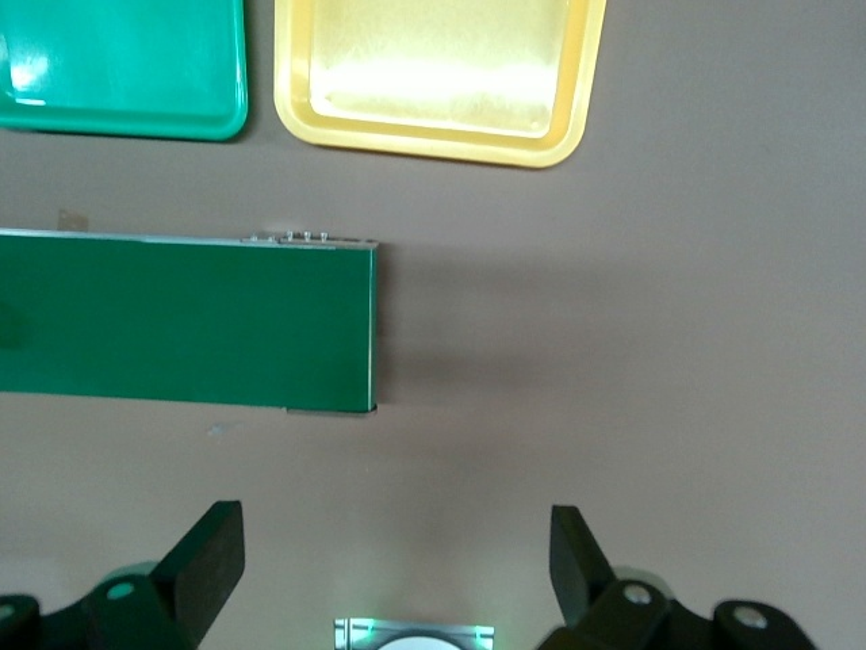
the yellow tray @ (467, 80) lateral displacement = 4.1 centimetres right
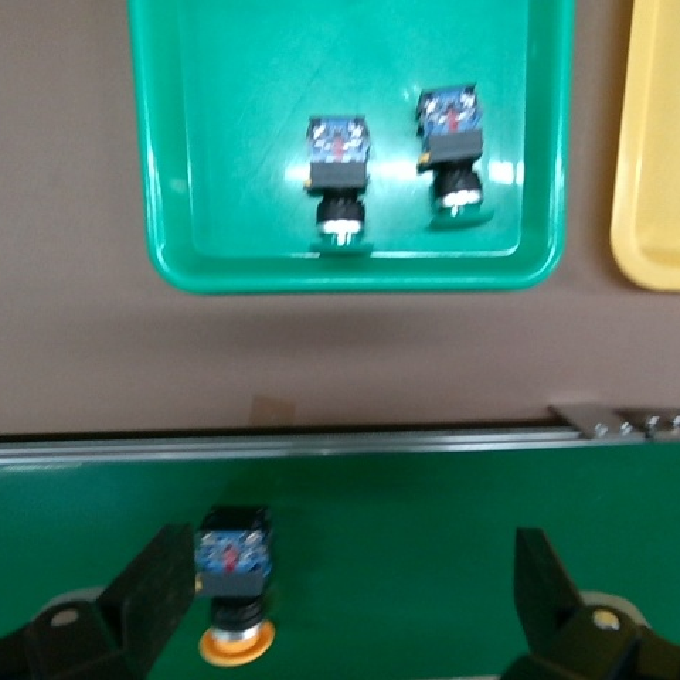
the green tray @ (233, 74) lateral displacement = 8.7 centimetres left
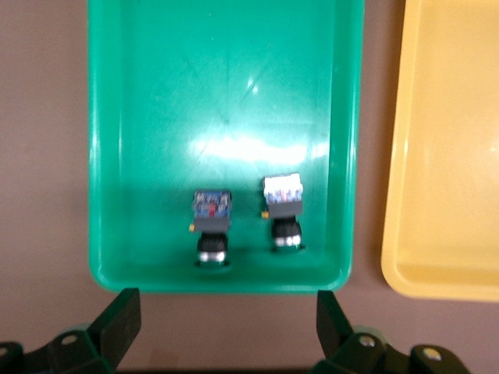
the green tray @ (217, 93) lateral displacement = 2.2 centimetres left
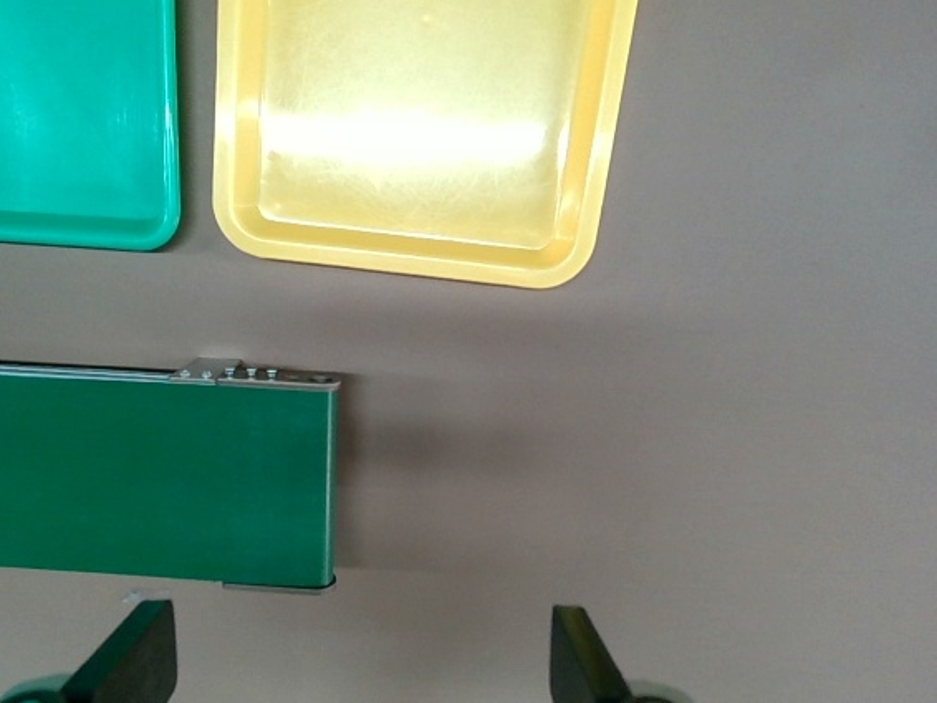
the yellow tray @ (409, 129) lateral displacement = 1.2 centimetres right
